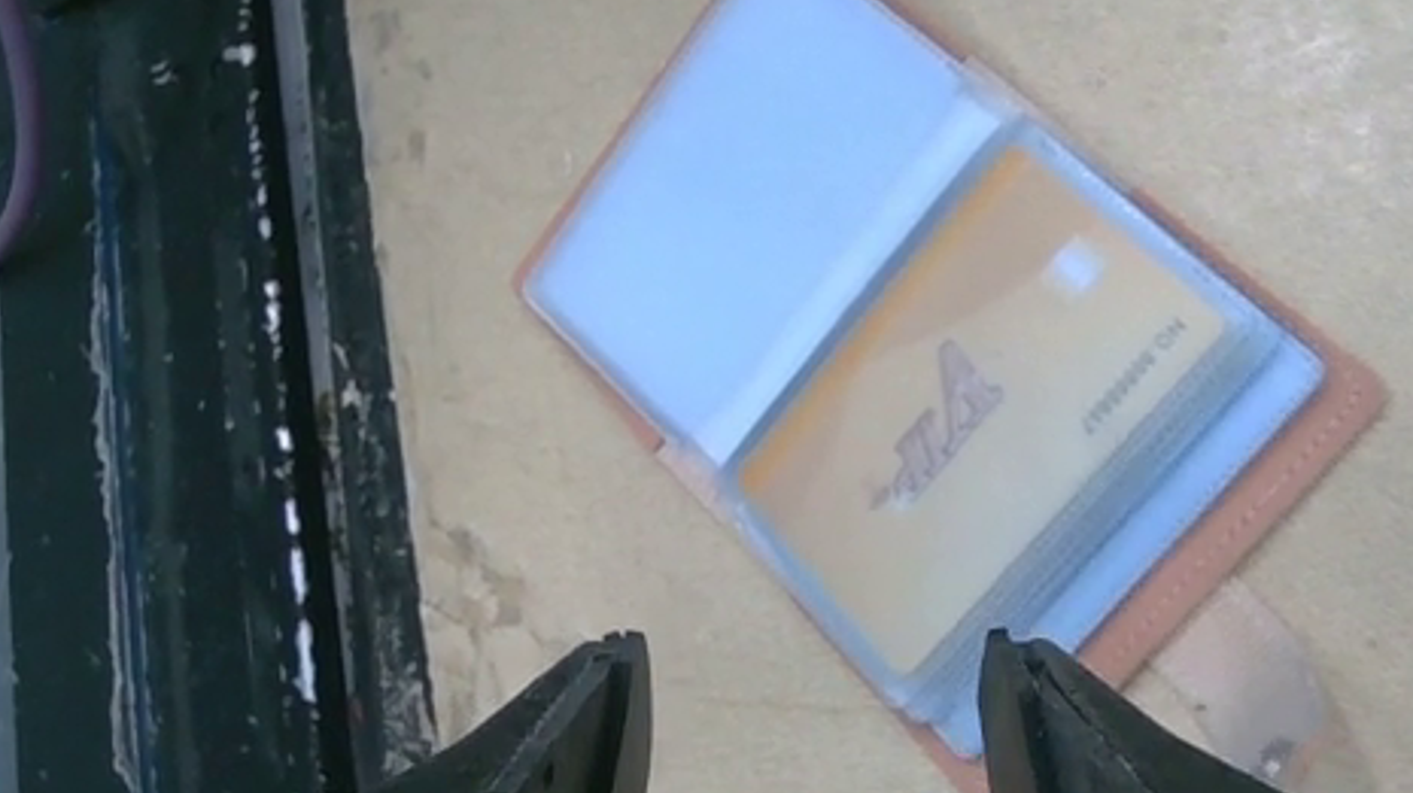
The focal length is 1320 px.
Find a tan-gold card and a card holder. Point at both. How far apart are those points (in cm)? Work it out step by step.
Tan-gold card: at (1013, 399), depth ~ 23.6 cm
Card holder: at (952, 335), depth ~ 24.4 cm
Offset in the image plane ~ 1.5 cm
Depth offset = 24.4 - 23.6 = 0.8 cm
Distance = sqrt(offset in the image plane**2 + depth offset**2) = sqrt(1.5**2 + 0.8**2) = 1.7 cm
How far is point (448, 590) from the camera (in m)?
0.310
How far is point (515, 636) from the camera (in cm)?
29.9
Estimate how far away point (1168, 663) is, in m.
0.230
